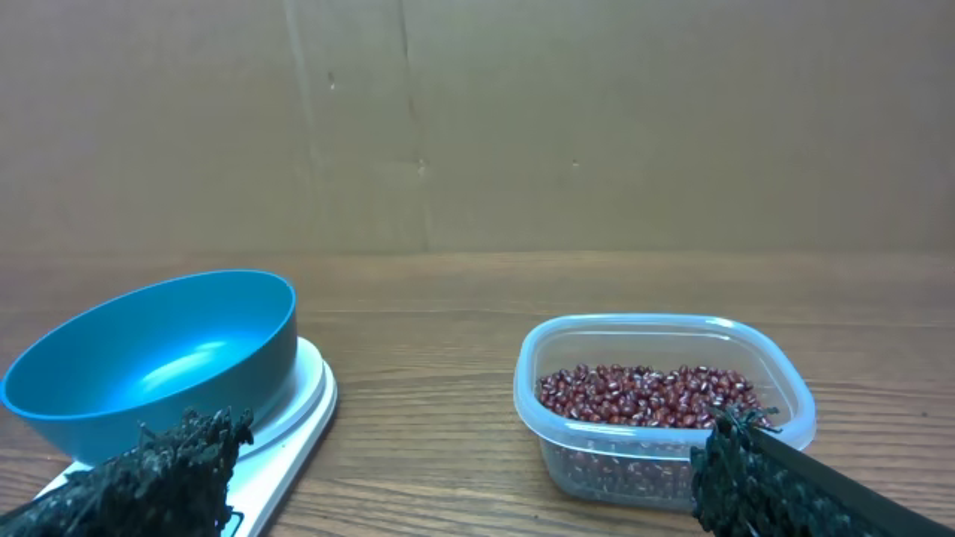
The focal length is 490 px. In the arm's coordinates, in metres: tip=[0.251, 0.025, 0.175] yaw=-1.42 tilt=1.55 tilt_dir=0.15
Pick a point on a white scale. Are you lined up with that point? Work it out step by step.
White scale: pixel (287, 433)
Going straight down, the gripper lands: below the picture
Error right in the picture ≈ -0.139 m
Error up in the picture ≈ 0.175 m
Picture right, in the arm's axes = (cos(yaw), sin(yaw)) = (cos(-1.42), sin(-1.42)) = (0.150, -0.989)
Picture up, in the arm's axes = (-sin(yaw), cos(yaw)) = (0.989, 0.150)
Move = error right * picture right + error up * picture up = -0.139 * (0.150, -0.989) + 0.175 * (0.989, 0.150) = (0.152, 0.164) m
Target = tip + move = (0.251, 0.025) + (0.152, 0.164) = (0.403, 0.189) m
Length of the move = sqrt(0.152^2 + 0.164^2) = 0.224 m
Lined up (within 0.02 m)? 0.224 >= 0.02, so no
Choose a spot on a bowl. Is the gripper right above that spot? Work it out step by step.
Bowl: pixel (184, 345)
Going straight down, the gripper lands: below the picture
Error right in the picture ≈ -0.243 m
Error up in the picture ≈ 0.246 m
Picture right, in the arm's axes = (cos(yaw), sin(yaw)) = (cos(-1.42), sin(-1.42)) = (0.150, -0.989)
Picture up, in the arm's axes = (-sin(yaw), cos(yaw)) = (0.989, 0.150)
Move = error right * picture right + error up * picture up = -0.243 * (0.150, -0.989) + 0.246 * (0.989, 0.150) = (0.207, 0.277) m
Target = tip + move = (0.251, 0.025) + (0.207, 0.277) = (0.458, 0.302) m
Length of the move = sqrt(0.207^2 + 0.277^2) = 0.346 m
Lined up (within 0.02 m)? 0.346 >= 0.02, so no
